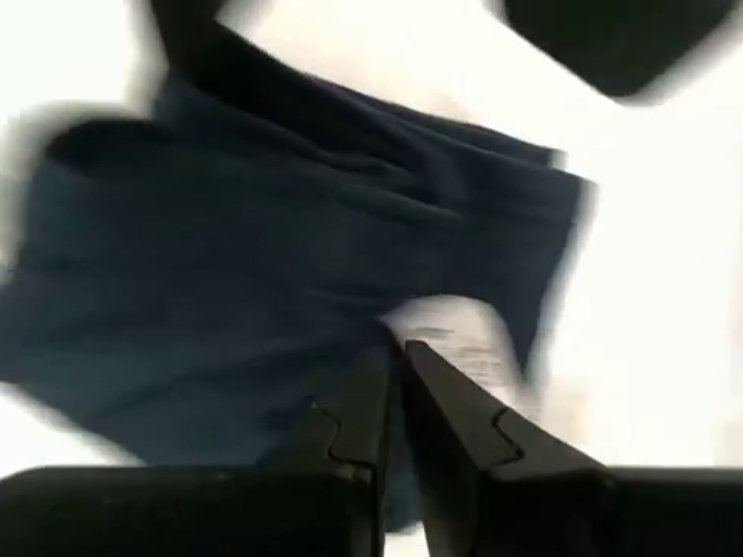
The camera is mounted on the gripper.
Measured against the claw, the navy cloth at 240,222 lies left.
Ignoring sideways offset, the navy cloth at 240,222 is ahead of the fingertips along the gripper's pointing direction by 13 centimeters.
